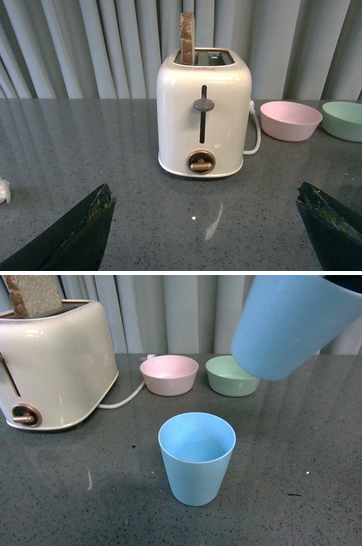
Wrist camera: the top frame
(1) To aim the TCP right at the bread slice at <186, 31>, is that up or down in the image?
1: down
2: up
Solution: 2
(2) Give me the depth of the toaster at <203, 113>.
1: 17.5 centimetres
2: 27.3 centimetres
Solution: 2
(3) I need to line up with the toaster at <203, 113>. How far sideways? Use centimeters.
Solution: right 1.9 centimetres
